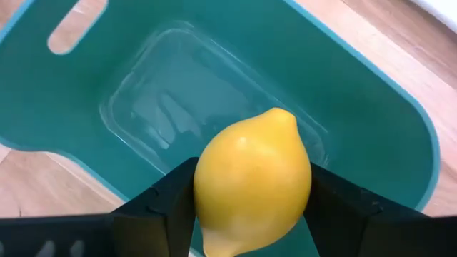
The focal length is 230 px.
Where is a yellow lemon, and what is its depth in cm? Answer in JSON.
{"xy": [253, 178], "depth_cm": 6.5}
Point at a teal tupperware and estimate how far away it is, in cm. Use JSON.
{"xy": [180, 66], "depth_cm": 13.6}
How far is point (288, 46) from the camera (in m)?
0.10
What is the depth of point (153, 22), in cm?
12.6
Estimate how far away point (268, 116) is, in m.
0.08
